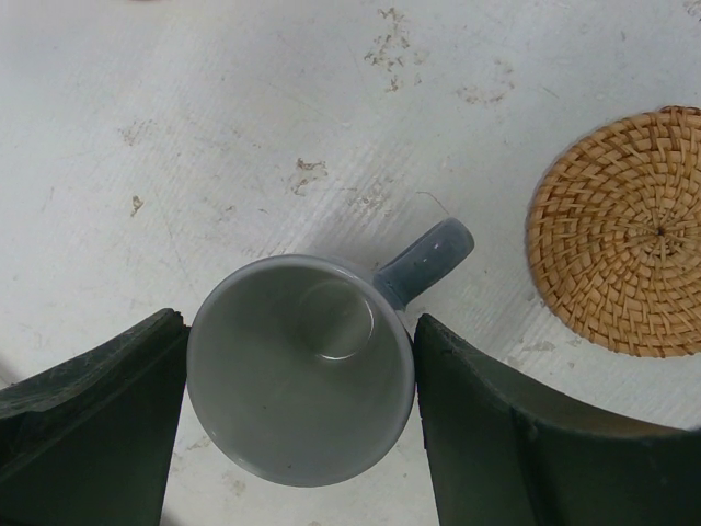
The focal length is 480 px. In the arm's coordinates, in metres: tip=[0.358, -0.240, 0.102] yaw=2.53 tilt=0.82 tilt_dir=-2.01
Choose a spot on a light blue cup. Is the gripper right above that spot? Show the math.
Light blue cup: at (302, 364)
Where the gripper would land: (323, 303)
Error right in the picture ≈ -0.007 m
Error up in the picture ≈ -0.023 m
Picture right, in the arm's axes = (cos(yaw), sin(yaw)) = (cos(2.53), sin(2.53)) = (-0.819, 0.574)
Picture up, in the arm's axes = (-sin(yaw), cos(yaw)) = (-0.574, -0.819)
Move = error right × picture right + error up × picture up = -0.007 × (-0.819, 0.574) + (-0.023) × (-0.574, -0.819) = (0.019, 0.015) m
Target = tip + move = (0.358, -0.240) + (0.019, 0.015) = (0.377, -0.225) m
Length of the move = √(0.019² + 0.015²) = 0.024 m
Lined up (within 0.02 m)? 0.024 ≥ 0.02, so no
